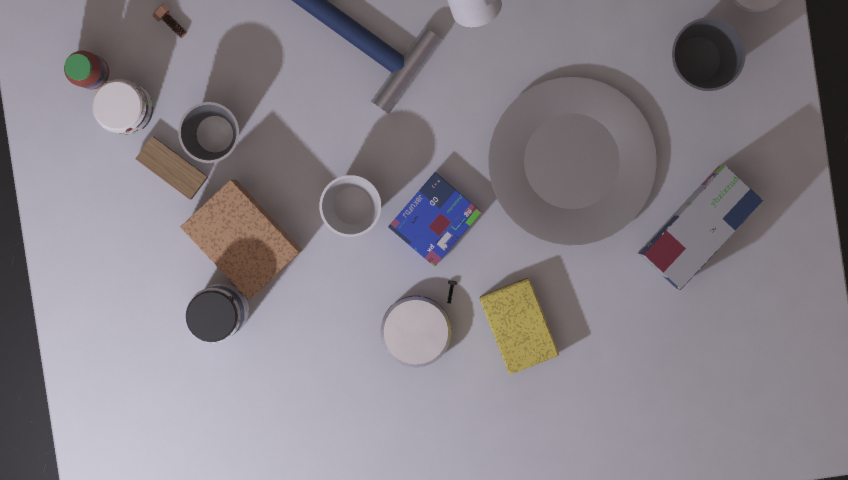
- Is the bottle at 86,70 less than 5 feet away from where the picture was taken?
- no
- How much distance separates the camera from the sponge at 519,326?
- roughly 9.1 feet
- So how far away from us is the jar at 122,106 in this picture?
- roughly 8.9 feet
